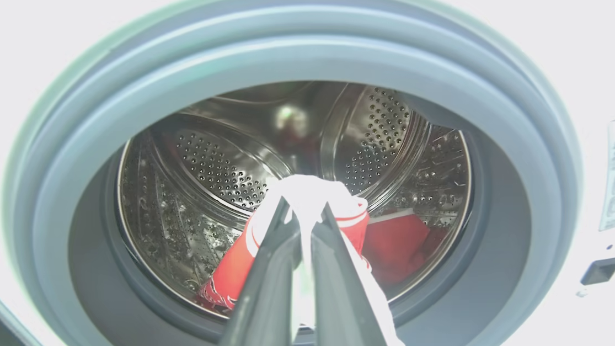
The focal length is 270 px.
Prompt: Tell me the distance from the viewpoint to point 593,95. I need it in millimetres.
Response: Its depth is about 111 millimetres.

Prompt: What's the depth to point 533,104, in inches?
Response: Approximately 4.3 inches.

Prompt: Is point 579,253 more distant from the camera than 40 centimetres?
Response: no

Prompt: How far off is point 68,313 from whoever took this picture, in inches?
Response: It's 6.2 inches away.

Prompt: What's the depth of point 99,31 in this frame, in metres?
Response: About 0.096 metres from the camera.

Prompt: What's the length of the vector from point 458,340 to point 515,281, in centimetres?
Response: 8.1 centimetres

